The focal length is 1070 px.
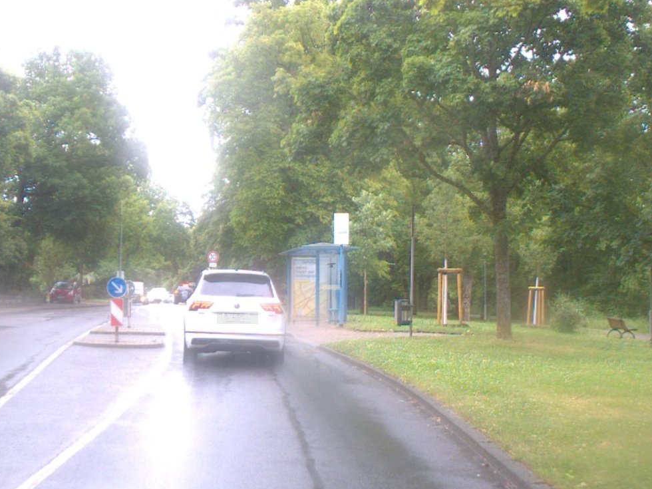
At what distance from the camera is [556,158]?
26.6 m

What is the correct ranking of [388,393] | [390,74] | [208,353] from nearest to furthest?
1. [388,393]
2. [208,353]
3. [390,74]

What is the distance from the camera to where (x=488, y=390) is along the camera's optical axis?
1403 centimetres

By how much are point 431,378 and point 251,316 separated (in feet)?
13.1

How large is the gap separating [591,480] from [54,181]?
195ft

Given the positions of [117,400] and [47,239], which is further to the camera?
[47,239]

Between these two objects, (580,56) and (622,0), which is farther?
(580,56)

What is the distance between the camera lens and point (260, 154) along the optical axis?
168 feet

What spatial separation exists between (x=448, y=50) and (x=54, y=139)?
1837 inches

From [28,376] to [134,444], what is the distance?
6.67 m

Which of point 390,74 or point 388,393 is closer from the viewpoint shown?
point 388,393

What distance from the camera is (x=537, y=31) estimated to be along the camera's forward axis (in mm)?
22499

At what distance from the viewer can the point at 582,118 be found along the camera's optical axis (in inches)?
918

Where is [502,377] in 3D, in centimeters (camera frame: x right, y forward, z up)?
(259, 1595, -187)

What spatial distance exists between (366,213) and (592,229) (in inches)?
442

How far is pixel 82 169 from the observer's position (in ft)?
230

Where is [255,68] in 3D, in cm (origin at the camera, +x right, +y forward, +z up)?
(-319, 4828, 753)

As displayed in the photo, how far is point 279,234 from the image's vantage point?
48.3m

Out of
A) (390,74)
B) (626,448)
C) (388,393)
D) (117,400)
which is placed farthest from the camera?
(390,74)

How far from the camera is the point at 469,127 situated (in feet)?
74.8

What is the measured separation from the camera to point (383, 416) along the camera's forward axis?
486 inches

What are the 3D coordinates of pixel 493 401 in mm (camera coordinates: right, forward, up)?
(1997, 12906, -1786)

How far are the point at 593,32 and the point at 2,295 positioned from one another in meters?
45.6
